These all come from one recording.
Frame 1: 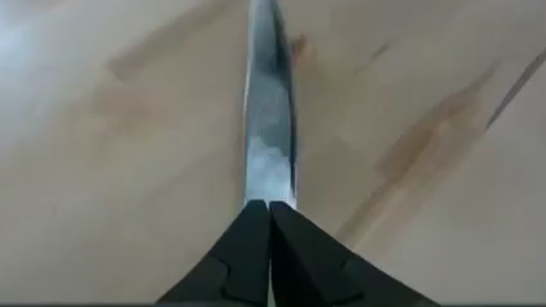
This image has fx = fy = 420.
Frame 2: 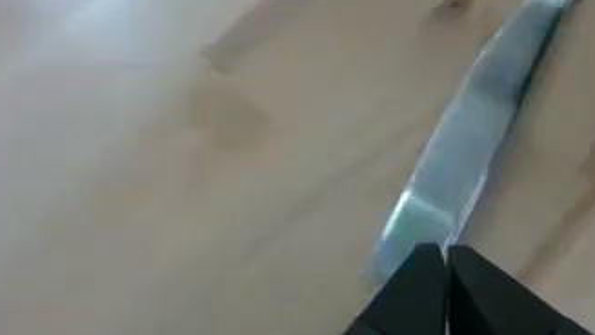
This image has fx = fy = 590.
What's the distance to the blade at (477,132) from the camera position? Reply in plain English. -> The blade at (477,132) lies at roughly 16.3 cm from the camera.
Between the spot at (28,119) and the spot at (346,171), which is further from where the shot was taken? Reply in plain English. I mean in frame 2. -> Comparing the spot at (346,171) with the spot at (28,119), the object at greater depth is the spot at (28,119).
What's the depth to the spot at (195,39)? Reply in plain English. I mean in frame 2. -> The spot at (195,39) is at a depth of 19.4 cm.
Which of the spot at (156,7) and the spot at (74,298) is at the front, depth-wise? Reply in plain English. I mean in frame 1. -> Measured from the camera, the closer of the spot at (156,7) and the spot at (74,298) is the spot at (74,298).
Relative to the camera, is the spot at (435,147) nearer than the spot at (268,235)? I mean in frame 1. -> No.
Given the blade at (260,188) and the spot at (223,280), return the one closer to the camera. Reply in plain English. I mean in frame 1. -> Between the blade at (260,188) and the spot at (223,280), the one that comes first in depth is the spot at (223,280).
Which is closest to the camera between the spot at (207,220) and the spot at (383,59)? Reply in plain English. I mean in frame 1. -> Of the spot at (207,220) and the spot at (383,59), the lower depth value goes to the spot at (207,220).
